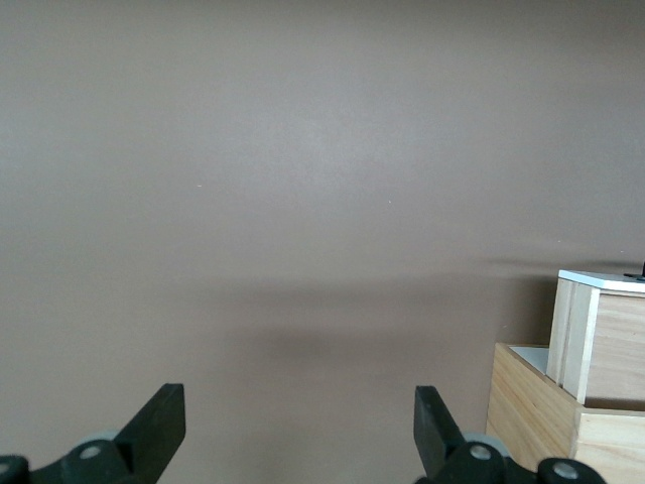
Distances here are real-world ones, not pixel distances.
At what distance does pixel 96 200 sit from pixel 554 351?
660 millimetres

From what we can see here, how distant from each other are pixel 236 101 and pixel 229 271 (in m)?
0.246

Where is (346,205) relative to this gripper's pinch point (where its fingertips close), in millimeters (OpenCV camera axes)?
(40, -122, 405)

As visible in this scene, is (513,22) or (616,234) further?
(616,234)

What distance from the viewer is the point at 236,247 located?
0.579 metres

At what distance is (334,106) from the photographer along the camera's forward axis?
0.549 meters

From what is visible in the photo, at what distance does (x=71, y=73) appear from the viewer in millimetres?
545

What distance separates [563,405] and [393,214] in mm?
312

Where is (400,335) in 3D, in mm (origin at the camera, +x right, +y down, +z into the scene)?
(115, 136, 597)

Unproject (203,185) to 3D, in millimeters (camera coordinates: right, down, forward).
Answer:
(-178, -89, 566)

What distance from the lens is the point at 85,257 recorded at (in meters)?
0.582

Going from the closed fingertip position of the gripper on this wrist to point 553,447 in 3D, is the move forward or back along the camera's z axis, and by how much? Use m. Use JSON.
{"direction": "forward", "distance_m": 0.275}

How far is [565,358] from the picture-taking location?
46.2cm

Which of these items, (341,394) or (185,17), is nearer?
(185,17)

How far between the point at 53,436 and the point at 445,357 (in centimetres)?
63.8

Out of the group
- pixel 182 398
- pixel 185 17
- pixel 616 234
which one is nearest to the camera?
pixel 182 398

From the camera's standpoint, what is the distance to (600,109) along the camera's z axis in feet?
1.811

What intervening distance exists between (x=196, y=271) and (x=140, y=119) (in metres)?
0.232

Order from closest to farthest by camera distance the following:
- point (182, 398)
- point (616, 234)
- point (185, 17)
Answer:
point (182, 398), point (185, 17), point (616, 234)

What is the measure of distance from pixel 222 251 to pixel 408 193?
0.941 ft

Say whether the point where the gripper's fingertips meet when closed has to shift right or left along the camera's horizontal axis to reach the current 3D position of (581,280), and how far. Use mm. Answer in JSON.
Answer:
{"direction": "right", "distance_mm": 308}

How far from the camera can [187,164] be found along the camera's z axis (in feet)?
1.843

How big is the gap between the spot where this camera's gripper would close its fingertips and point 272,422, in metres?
0.510

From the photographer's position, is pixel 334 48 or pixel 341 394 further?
pixel 341 394

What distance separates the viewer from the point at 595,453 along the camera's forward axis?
0.407 metres

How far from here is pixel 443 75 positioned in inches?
21.41

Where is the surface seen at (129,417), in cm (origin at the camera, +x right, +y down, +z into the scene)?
(-31.4, 27.4, 61.9)
